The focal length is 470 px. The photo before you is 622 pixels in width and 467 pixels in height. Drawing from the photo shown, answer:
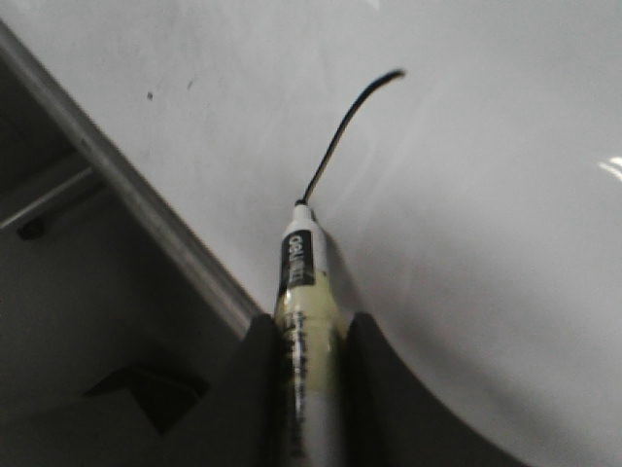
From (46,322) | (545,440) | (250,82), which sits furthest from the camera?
(46,322)

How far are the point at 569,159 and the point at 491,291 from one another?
0.149ft

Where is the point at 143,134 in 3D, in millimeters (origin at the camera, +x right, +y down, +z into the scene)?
(-83, -43, 232)

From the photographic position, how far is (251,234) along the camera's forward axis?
20.4 centimetres

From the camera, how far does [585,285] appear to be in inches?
5.34

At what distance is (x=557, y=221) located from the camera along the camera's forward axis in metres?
0.138

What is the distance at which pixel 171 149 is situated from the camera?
223 millimetres

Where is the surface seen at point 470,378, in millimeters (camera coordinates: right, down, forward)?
(52, 52, 160)

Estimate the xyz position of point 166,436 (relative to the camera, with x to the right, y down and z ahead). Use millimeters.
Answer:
(-21, 30, 68)

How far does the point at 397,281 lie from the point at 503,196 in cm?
4.7

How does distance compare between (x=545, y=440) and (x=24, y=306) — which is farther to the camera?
(x=24, y=306)

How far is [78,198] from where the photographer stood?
1221mm

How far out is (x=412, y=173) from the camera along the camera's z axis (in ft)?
0.530

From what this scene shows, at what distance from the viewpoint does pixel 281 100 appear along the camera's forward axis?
0.184m

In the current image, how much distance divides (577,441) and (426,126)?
0.350 feet

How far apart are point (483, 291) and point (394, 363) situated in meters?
0.073

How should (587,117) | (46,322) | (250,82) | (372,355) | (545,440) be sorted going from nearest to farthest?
(372,355)
(587,117)
(545,440)
(250,82)
(46,322)

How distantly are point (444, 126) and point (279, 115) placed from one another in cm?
6.6

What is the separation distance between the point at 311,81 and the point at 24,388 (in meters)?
1.137

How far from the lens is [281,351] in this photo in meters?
0.098

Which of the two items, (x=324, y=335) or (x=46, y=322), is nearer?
(x=324, y=335)

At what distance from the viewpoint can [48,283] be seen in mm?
1131

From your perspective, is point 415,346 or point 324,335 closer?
point 324,335
